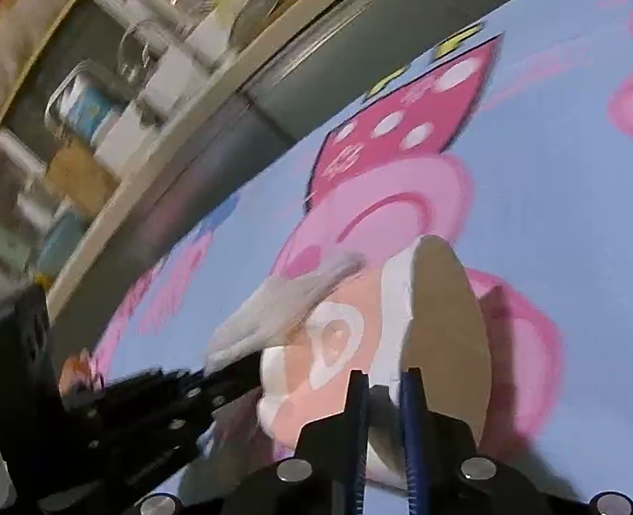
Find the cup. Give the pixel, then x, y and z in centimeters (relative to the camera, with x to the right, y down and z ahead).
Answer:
[442,327], at (4.0, 2.2, 13.6)

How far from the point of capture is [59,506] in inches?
5.51

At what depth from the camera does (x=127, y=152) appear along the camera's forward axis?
1323 millimetres

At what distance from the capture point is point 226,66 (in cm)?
74.1

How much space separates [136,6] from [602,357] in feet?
4.824

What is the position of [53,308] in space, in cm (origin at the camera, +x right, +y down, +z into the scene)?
(-70.0, 12.3, 100.1)

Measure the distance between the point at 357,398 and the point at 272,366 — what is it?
0.260 ft

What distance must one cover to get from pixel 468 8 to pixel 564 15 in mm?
505

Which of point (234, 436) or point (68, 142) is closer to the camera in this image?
point (234, 436)

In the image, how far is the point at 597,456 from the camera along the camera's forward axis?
100mm

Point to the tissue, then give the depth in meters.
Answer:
(286, 305), 0.196 meters

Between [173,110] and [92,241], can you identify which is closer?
[92,241]

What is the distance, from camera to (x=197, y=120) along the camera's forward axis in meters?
0.764

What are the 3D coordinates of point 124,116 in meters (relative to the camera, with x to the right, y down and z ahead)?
(-0.626, -0.448, 1.259)

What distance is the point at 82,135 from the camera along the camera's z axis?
51.47 inches

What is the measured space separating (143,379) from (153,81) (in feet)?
3.938

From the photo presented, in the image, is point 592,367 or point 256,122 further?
point 256,122

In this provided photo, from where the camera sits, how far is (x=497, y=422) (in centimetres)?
13.4

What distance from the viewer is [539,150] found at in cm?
19.1
